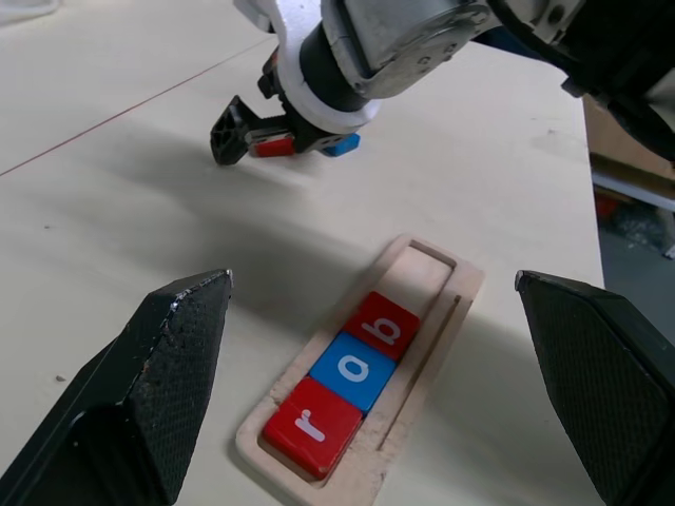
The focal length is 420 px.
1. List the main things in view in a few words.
Letter tiles, tray, robot arm, gripper fingers, table
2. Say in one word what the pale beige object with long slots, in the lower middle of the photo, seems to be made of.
Wood
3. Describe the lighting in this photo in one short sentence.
The lighting is soft and a bit dim, with diffuse shadows on the white surface.
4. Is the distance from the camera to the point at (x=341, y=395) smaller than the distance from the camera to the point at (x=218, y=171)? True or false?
true
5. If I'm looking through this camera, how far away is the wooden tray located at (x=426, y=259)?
It's about 28.2 cm away.
